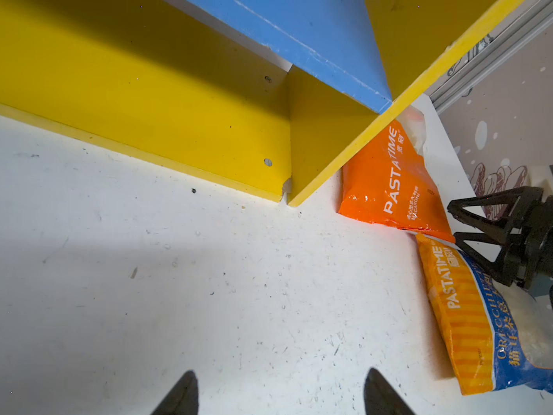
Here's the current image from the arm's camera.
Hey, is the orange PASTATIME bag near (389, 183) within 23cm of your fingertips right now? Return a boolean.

False

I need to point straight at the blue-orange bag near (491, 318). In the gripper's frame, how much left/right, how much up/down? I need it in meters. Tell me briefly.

Go 0.260m to the right and 0.146m down.

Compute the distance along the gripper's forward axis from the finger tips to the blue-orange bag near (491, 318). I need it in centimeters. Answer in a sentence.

In the pointing direction, the distance still to close between the jaws and the blue-orange bag near (491, 318) is 17.7cm.

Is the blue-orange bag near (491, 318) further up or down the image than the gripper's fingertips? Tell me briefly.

The blue-orange bag near (491, 318) is further up in the image.

